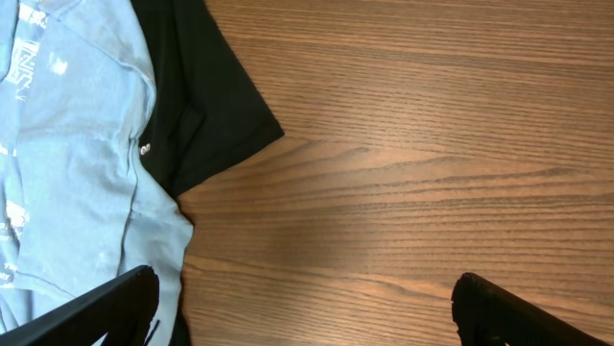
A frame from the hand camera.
State the distance between the gripper fingertips and the cloth @ (94, 220). 250 mm
